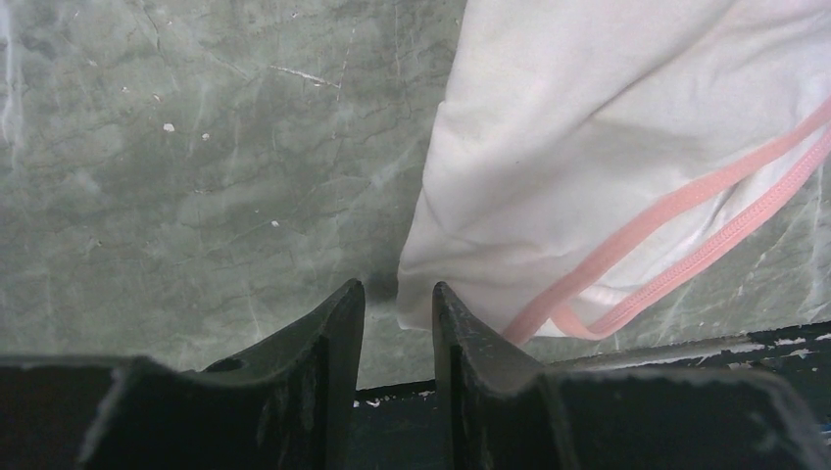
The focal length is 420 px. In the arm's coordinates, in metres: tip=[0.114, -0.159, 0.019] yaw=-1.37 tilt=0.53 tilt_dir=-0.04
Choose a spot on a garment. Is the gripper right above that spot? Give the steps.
Garment: at (630, 137)
Spot straight below the gripper: (393, 270)
Error right in the image ≈ 0.078 m
Error up in the image ≈ 0.052 m
Image right, in the arm's axes = (cos(yaw), sin(yaw)) = (cos(-1.37), sin(-1.37)) = (0.199, -0.980)
Image up, in the arm's axes = (-sin(yaw), cos(yaw)) = (0.980, 0.199)
Move = error right × image right + error up × image up = 0.078 × (0.199, -0.980) + 0.052 × (0.980, 0.199) = (0.066, -0.066) m
New position = tip + move = (0.114, -0.159) + (0.066, -0.066) = (0.180, -0.225) m
Distance to move = √(0.066² + (-0.066)²) = 0.093 m
Lined up (within 0.02 m)? 0.093 ≥ 0.02, so no
